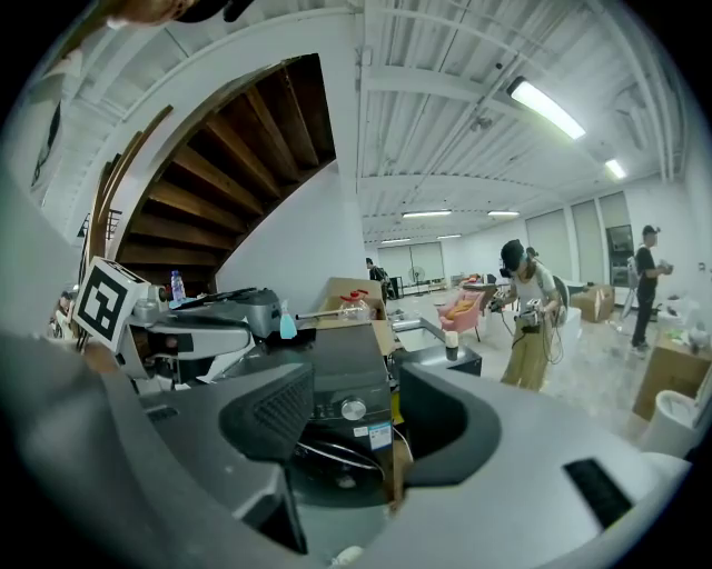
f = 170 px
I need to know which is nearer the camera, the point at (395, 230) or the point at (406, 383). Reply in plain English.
The point at (406, 383), by the look of it.
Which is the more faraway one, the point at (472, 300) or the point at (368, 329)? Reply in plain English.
The point at (472, 300), by depth.
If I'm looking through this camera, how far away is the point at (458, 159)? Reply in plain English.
About 1.87m from the camera.
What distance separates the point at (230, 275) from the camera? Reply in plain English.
I'd say 1.75m.
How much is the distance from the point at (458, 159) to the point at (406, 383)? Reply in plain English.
Around 2.92m, point to point.
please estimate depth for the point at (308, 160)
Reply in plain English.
Around 1.51m.
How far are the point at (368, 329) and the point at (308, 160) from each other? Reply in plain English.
About 1.74m.
